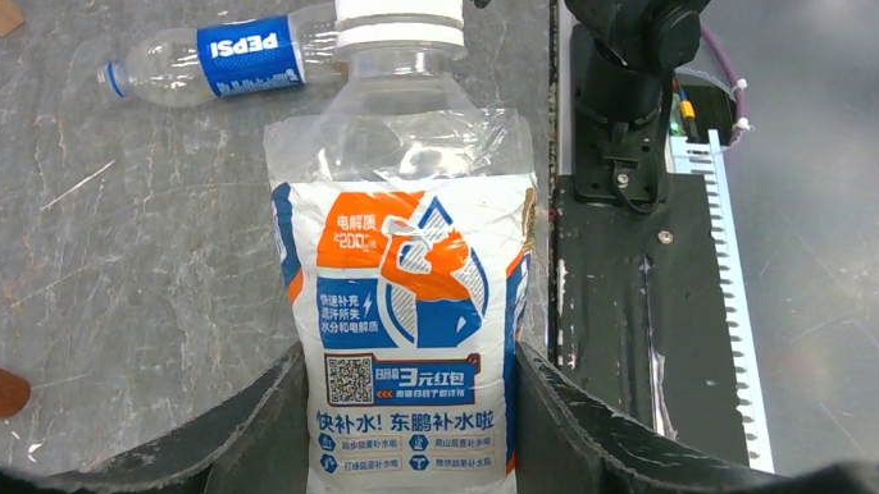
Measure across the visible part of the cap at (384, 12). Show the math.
Actual span ≈ 2.7 cm
Endpoints: (337, 12), (461, 12)
Span in the image = 461 − 337 = 124 px
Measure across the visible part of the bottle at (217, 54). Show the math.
Actual span ≈ 5.5 cm
Endpoints: (213, 26), (224, 96)
Span in the image = √((224 − 213)² + (96 − 26)²) = 71 px
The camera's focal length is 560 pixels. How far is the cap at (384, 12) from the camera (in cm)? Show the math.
Depth = focal length × actual span / span in the image = 560 × 2.7 / 124 = 12.2 cm
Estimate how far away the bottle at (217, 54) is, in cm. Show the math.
Depth = focal length × actual span / span in the image = 560 × 5.5 / 71 = 43.4 cm
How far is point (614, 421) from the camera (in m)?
0.093
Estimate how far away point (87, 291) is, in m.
0.410
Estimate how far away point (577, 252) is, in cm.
40.4
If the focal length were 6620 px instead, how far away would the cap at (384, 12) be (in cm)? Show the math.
Depth = focal length × actual span / span in the image = 6620 × 2.7 / 124 = 144.1 cm
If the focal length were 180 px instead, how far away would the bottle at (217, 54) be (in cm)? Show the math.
Depth = focal length × actual span / span in the image = 180 × 5.5 / 71 = 13.9 cm
